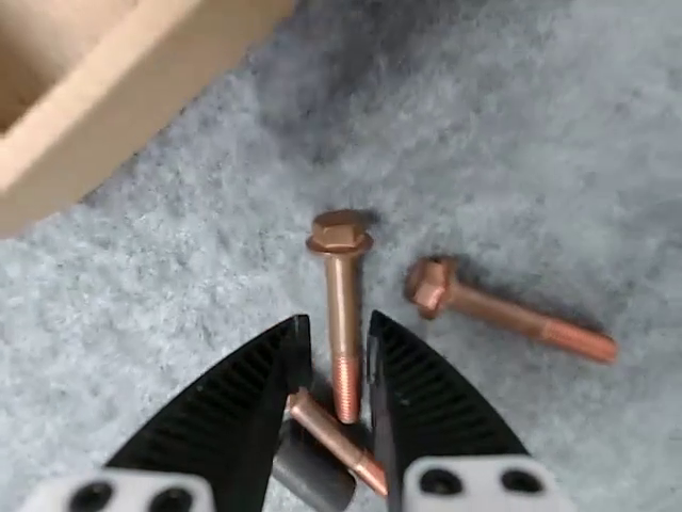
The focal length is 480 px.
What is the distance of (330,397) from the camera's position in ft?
0.561

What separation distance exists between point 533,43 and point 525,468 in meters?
0.112

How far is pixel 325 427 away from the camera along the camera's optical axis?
16.2cm

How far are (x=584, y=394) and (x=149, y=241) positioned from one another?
0.510ft

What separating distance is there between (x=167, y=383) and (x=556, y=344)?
0.130 m

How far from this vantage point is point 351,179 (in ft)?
0.480

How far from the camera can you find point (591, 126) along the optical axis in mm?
141

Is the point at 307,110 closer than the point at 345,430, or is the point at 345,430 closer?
the point at 307,110

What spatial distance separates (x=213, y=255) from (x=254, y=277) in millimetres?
15

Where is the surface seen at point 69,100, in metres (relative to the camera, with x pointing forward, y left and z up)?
(0.082, 0.044, 0.025)

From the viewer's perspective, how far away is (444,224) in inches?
5.92

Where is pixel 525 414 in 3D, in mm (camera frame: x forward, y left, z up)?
(172, -70, -59)

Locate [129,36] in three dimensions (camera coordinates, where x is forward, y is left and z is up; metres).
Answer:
(0.079, 0.032, 0.034)

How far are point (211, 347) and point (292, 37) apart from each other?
3.97 inches

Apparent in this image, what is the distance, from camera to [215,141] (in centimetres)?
14.3

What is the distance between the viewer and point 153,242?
15.2cm

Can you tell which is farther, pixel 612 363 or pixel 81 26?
pixel 612 363

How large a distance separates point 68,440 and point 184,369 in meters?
0.053

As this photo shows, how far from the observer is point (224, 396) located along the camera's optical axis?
99mm

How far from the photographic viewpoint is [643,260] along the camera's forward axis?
153 millimetres
